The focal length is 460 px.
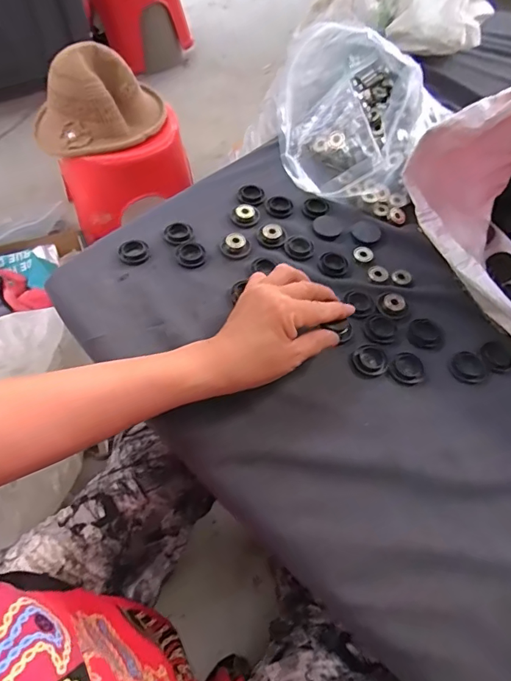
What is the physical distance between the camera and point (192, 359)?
371 millimetres

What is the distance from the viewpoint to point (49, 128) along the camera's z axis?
942 mm

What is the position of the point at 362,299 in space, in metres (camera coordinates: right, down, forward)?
(0.111, -0.043, 0.481)

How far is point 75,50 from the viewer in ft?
2.927

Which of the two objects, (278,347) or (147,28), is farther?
(147,28)

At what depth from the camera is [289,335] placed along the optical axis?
1.236 feet

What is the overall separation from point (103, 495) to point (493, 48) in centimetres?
90.2

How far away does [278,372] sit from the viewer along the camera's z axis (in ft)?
1.255

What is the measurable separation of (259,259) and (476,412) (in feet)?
0.866

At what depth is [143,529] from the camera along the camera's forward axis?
17.52 inches

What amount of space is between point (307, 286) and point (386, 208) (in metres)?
0.208

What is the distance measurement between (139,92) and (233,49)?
0.780m

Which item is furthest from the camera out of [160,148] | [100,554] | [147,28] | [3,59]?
[147,28]

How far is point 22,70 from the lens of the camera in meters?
1.382

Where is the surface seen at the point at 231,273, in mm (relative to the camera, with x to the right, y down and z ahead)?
(-26, -72, 496)

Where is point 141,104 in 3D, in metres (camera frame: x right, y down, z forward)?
(-0.244, -0.504, 0.986)

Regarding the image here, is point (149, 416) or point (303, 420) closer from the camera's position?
point (149, 416)

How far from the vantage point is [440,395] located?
0.426m

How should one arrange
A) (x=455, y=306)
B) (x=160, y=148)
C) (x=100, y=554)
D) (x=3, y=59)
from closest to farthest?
(x=100, y=554)
(x=455, y=306)
(x=160, y=148)
(x=3, y=59)

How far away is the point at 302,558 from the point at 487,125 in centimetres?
39.1

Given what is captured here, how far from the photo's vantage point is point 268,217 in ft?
1.770

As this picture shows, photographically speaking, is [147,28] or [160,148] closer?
[160,148]

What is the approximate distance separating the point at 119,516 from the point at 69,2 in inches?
58.85
